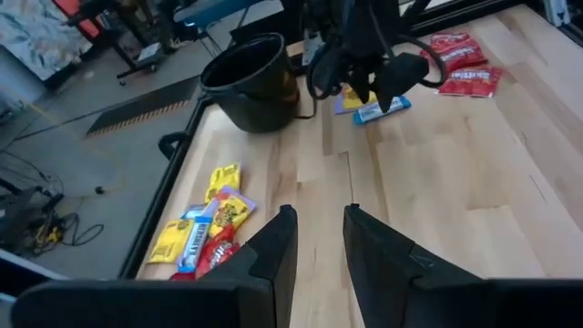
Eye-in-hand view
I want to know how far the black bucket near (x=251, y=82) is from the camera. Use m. Roughly 0.484 meters
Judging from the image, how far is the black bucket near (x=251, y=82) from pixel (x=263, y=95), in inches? Roughly 1.3 inches
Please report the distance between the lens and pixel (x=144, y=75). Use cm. Roughly 392.4 centimeters
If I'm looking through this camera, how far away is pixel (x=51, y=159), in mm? Roughly 3210 millimeters
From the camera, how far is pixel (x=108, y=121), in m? Roughly 3.326 meters
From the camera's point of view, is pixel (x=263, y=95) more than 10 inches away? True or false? True
